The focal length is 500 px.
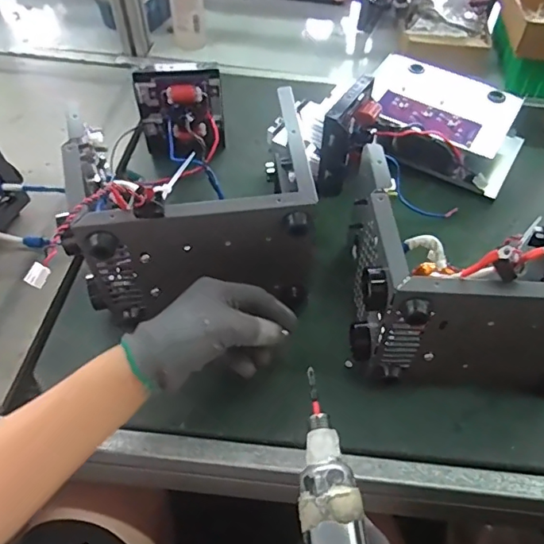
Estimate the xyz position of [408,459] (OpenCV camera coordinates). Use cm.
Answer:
(12.7, 17.4, 45.2)

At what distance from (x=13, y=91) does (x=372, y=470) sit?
76.3cm

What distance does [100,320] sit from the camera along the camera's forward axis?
54.4cm

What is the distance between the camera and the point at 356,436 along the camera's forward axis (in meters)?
0.46

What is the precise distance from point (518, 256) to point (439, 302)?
0.228ft

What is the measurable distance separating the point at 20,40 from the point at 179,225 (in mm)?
711

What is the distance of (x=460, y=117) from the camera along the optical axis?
2.170 ft

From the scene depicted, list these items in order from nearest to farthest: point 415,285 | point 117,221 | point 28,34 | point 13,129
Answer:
point 415,285, point 117,221, point 13,129, point 28,34

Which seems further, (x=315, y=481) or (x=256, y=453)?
(x=256, y=453)

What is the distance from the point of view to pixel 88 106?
0.77 m

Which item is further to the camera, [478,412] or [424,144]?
[424,144]

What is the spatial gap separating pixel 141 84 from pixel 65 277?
25.2cm

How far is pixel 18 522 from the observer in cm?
37.5

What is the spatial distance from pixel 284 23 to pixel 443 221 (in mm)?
619

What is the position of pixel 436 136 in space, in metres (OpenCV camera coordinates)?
(0.204, -0.168, 0.620)

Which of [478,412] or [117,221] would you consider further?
[478,412]

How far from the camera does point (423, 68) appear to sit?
720mm

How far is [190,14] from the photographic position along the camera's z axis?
839mm

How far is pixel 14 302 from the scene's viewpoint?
1.851 ft

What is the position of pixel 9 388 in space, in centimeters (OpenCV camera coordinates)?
(-25.7, 11.5, 50.6)

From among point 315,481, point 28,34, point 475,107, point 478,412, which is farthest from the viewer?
point 28,34

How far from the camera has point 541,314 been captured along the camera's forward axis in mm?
396

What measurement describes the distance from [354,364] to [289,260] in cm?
12.5
